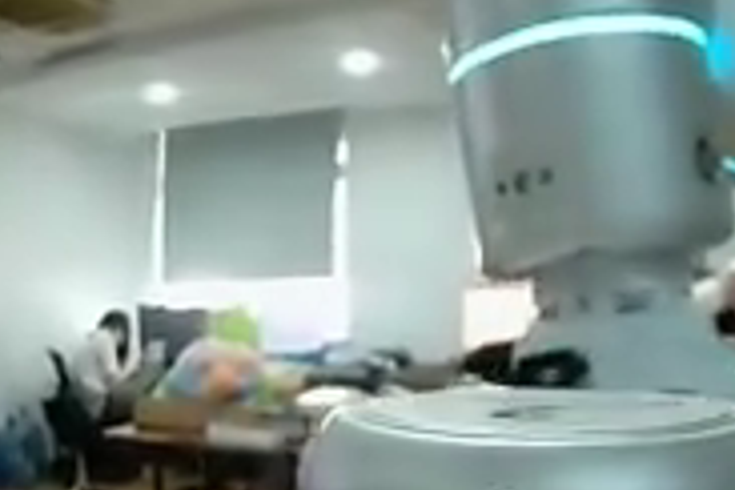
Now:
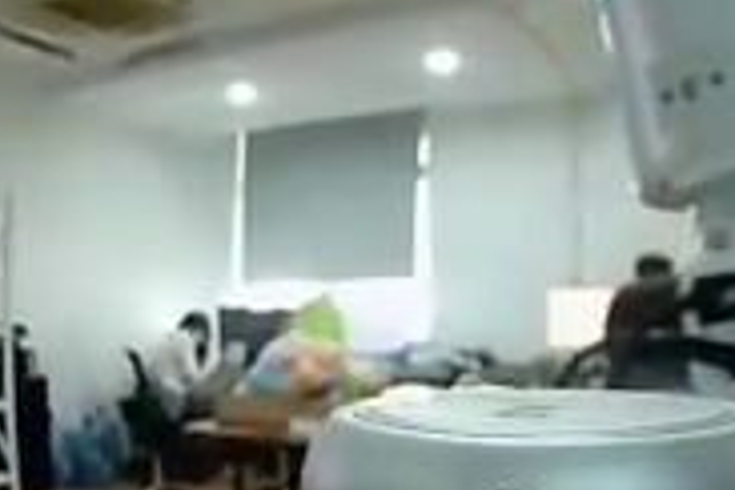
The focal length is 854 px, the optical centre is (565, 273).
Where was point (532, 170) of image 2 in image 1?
[446, 171]
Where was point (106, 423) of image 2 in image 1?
[29, 424]
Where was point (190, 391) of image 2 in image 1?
[111, 392]
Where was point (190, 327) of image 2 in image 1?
[111, 326]
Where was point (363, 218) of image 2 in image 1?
[280, 218]
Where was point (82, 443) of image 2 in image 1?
[6, 445]
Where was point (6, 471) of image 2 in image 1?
out of view
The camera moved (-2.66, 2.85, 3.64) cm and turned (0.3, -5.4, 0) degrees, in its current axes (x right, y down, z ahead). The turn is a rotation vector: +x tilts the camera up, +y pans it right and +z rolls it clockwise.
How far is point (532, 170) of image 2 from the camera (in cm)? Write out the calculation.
In image 1: (446, 171)
Lens distortion: small
With the camera's turn undone = (446, 171) rotated by (-0.3, 5.4, 0) degrees = (527, 176)
Shift in y = 176 - 170 = 6 px, too small to triangulate
Depth: about 508.8 cm
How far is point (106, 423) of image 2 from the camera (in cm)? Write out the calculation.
In image 1: (29, 424)
Lens distortion: too large to triangulate
Depth: about 482.1 cm
